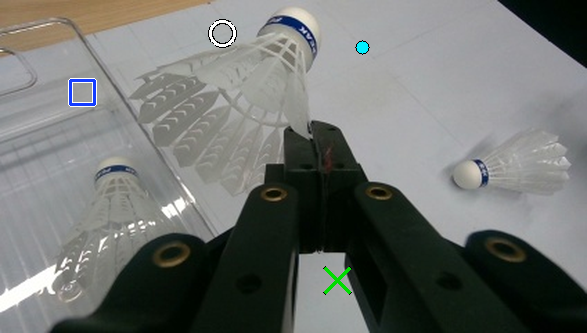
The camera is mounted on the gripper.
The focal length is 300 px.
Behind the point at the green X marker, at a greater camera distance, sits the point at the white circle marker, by 9.3 cm.
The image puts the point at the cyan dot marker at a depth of 34.6 cm.
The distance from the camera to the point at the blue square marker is 24.5 cm.
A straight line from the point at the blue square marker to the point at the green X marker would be 25.2 cm long.
